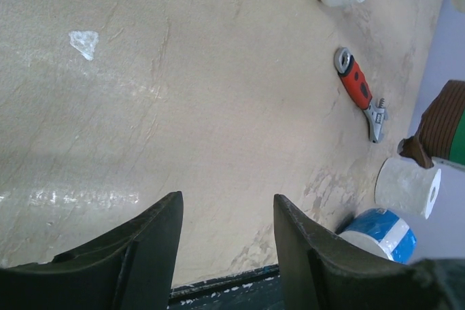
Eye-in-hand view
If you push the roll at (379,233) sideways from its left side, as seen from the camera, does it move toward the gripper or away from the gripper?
away from the gripper
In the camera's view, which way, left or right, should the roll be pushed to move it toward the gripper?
left
